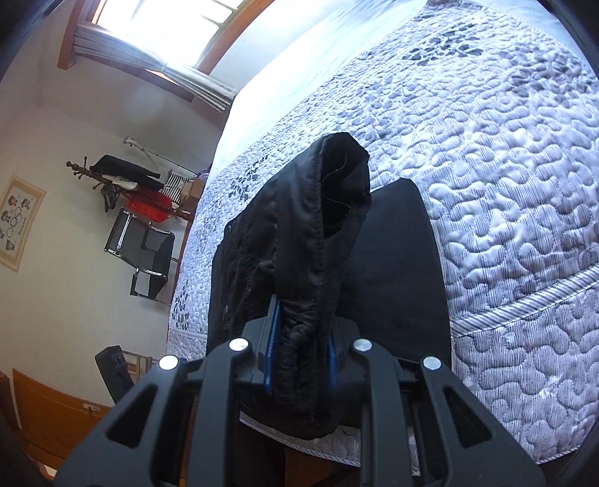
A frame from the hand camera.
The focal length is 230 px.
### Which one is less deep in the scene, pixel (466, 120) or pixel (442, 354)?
pixel (442, 354)

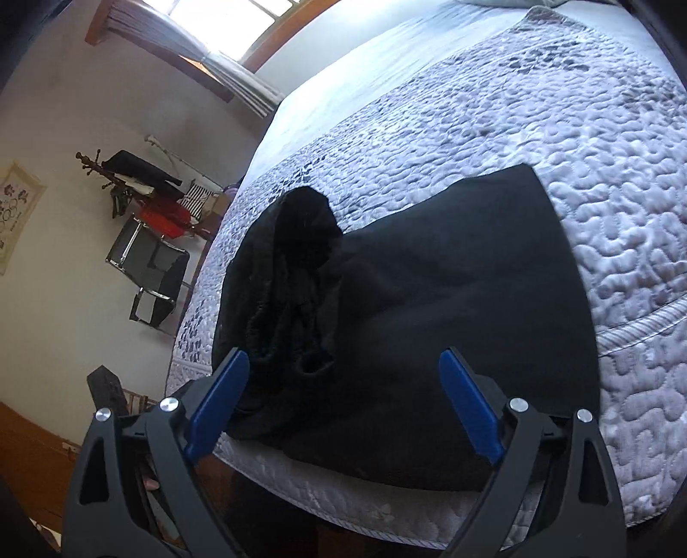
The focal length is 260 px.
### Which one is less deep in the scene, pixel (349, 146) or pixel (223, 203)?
pixel (349, 146)

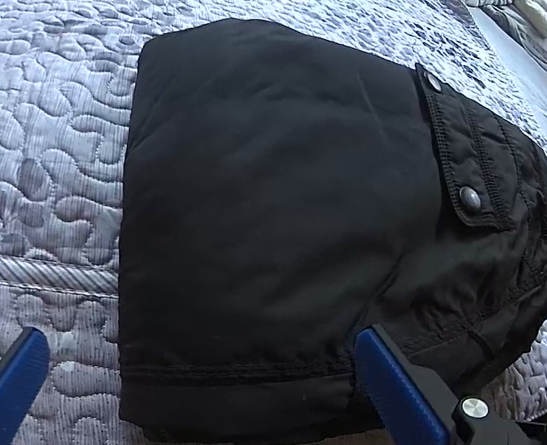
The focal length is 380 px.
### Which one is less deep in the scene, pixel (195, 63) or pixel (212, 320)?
pixel (212, 320)

